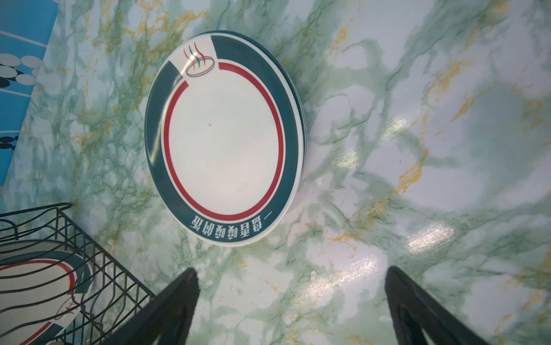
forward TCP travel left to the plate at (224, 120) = 13.1 cm
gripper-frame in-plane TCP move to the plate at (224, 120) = 6.4 cm to the left; 4.1 cm up
